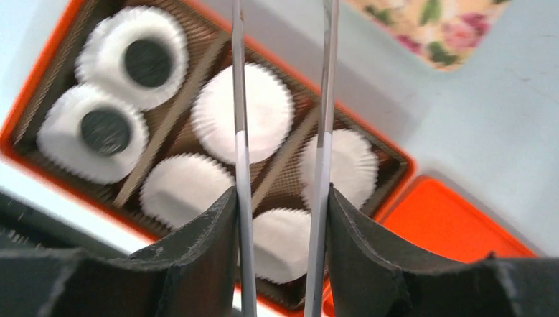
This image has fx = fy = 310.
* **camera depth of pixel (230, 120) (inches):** 12
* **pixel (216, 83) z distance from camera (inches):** 11
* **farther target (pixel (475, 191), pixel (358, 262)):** pixel (475, 191)
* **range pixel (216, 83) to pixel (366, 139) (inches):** 6
